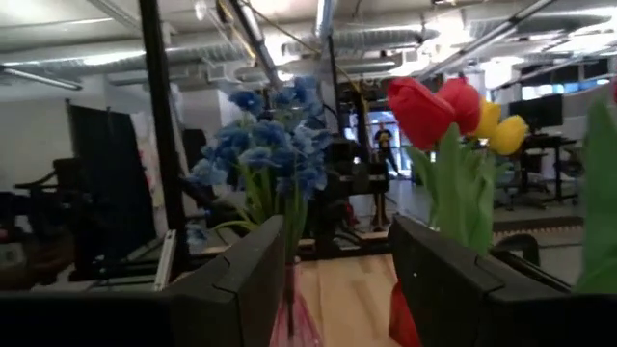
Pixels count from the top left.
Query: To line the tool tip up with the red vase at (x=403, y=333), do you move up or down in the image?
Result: down
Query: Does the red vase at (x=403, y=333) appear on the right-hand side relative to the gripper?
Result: yes
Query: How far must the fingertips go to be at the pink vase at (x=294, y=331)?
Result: 30.6 cm
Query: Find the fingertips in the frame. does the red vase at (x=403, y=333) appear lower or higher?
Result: lower
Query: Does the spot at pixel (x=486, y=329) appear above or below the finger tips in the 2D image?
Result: below
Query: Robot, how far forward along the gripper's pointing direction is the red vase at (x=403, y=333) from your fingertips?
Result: 21.4 cm
